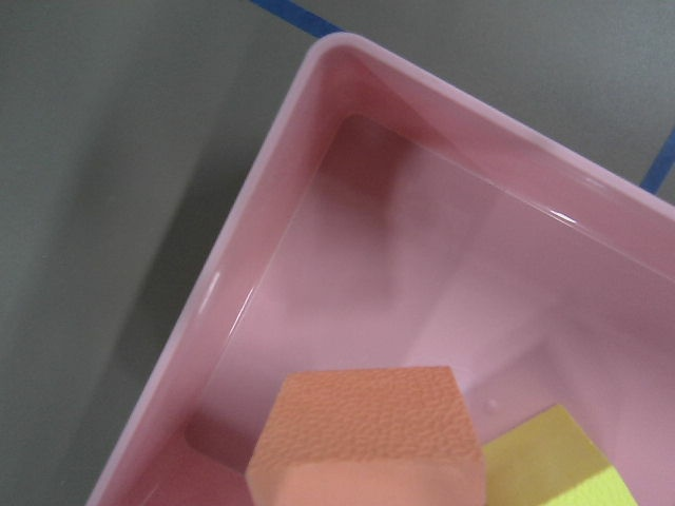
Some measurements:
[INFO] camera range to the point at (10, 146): 11.4 inches
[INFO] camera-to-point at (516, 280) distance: 11.1 inches
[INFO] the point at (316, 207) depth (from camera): 11.2 inches
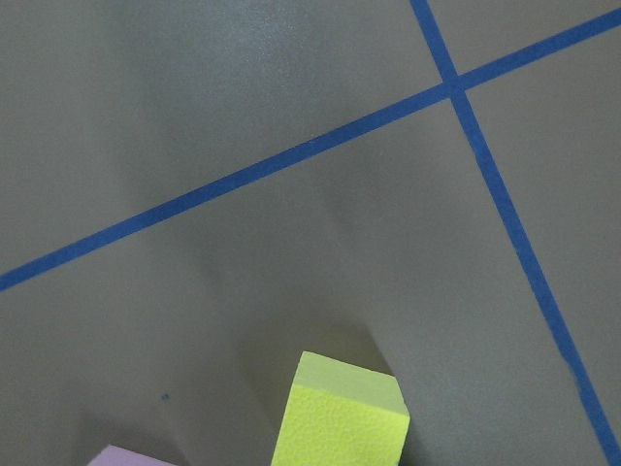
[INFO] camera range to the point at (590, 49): 10.8 inches
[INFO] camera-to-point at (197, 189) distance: 11.4 inches
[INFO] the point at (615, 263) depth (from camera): 10.8 inches
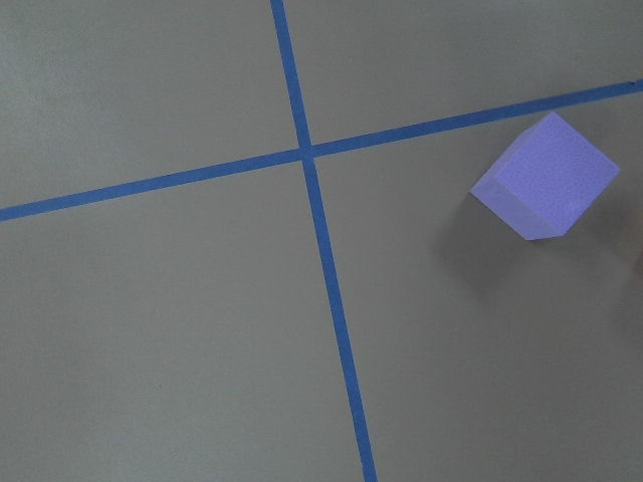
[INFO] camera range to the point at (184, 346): 14.9 inches
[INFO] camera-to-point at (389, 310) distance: 14.7 inches
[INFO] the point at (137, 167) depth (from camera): 15.0 inches
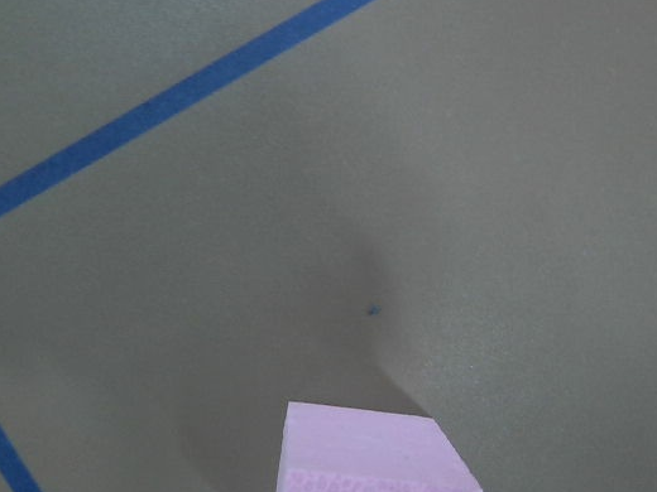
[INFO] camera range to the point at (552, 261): 9.3 inches
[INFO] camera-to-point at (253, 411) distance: 9.2 inches
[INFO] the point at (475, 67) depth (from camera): 9.1 inches
